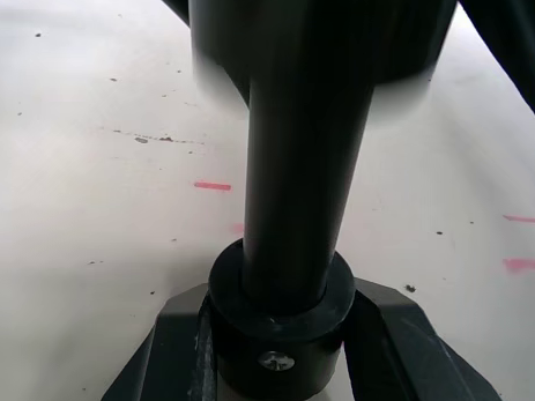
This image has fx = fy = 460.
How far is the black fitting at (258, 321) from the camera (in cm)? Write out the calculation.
Physical size ≈ 2.3 cm
Edges: (211, 315), (340, 332)
Apparent size = sqrt((340 - 211)^2 + (332 - 315)^2) = 130 px
Distance = focal length * physical size / apparent size = 460 * 2.3 / 130 = 8.1 cm
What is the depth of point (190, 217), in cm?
12.9
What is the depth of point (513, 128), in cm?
17.8
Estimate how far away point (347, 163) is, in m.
0.064
